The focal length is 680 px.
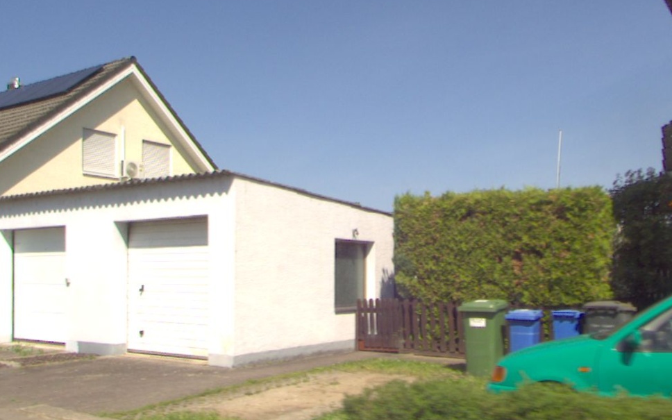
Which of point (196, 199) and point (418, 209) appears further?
point (418, 209)

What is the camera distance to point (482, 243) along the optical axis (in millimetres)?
11336

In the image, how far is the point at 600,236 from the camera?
10.5m

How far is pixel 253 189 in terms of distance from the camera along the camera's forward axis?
10720 millimetres

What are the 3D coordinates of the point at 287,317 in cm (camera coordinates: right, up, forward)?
(-80, -173, 1127)

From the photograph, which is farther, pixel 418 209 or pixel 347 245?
pixel 347 245

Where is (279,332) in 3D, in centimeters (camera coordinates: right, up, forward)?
(-93, -194, 1106)

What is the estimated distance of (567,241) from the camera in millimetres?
10577

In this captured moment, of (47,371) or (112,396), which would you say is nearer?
(112,396)

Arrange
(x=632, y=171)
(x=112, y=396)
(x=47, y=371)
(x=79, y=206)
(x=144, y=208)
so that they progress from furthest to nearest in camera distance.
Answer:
(x=632, y=171) → (x=79, y=206) → (x=144, y=208) → (x=47, y=371) → (x=112, y=396)

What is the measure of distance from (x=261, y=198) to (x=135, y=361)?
131 inches

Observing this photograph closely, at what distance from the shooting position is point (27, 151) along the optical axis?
18.1 m

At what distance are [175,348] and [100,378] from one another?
1972 millimetres

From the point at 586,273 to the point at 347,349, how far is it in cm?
458

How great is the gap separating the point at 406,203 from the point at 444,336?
241 centimetres

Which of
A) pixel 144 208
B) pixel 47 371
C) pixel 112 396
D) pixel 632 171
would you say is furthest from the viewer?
pixel 632 171

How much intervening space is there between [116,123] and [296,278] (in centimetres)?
1125

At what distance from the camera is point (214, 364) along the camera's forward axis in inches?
411

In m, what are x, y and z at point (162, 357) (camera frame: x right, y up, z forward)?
(-2.93, -2.41, 11.39)

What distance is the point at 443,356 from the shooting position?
38.9 feet

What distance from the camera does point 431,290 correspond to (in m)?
12.0

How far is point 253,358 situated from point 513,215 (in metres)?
4.71

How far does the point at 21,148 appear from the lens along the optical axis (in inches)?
709
